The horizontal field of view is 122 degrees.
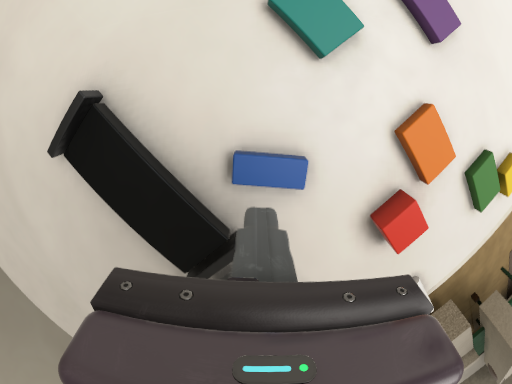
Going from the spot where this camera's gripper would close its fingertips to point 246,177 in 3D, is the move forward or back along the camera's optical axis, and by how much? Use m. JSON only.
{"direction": "forward", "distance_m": 0.059}

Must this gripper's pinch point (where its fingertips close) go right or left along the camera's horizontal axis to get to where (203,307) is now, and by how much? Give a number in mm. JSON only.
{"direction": "left", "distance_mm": 18}

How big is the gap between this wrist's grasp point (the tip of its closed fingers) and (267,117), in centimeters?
10.6

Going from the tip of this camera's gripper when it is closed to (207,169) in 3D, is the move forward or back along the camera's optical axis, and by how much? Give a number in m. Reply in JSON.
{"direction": "forward", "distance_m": 0.075}

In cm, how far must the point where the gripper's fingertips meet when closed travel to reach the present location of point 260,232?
3.4

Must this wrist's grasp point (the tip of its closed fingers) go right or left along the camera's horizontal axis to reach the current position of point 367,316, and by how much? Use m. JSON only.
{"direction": "right", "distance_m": 0.030}

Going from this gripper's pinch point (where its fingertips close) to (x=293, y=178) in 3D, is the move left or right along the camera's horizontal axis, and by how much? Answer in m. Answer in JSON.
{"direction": "right", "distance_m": 0.032}

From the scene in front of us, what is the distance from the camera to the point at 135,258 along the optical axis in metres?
0.28

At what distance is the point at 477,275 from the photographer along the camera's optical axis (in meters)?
1.47

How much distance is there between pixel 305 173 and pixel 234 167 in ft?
0.22

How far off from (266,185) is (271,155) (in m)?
0.03

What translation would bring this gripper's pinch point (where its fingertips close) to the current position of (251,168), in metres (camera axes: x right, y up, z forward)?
(-0.007, 0.041, 0.056)

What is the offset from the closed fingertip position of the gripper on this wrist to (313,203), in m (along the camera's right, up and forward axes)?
(0.059, 0.007, 0.089)

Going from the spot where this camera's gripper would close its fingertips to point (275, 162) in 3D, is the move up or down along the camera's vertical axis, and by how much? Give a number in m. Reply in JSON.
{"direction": "up", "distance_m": 0.046}

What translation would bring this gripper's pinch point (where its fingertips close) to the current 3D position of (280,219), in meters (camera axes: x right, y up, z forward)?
(0.024, -0.010, 0.096)

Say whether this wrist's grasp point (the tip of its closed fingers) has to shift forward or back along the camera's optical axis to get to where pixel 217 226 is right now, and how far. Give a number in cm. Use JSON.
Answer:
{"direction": "forward", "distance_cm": 7.9}

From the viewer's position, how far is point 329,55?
19.6 centimetres

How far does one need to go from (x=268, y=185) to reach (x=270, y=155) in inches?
1.11

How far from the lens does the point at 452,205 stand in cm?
25.5

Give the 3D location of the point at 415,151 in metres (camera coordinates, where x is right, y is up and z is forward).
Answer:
(0.167, 0.042, 0.211)
